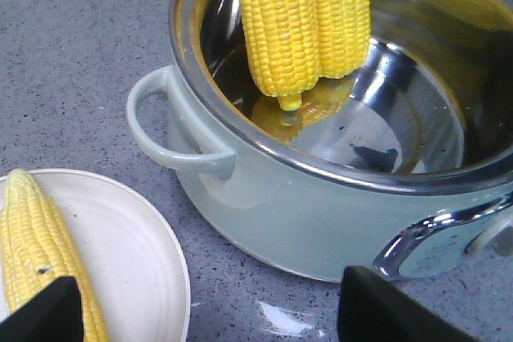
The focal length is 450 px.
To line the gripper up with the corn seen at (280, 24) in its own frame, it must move 6.2 cm up.
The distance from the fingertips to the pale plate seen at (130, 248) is 21.1 cm.
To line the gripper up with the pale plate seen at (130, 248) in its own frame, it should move 5.4 cm left and 8.7 cm down.
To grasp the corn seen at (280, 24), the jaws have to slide right.
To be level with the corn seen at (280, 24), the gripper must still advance 20.8 cm.
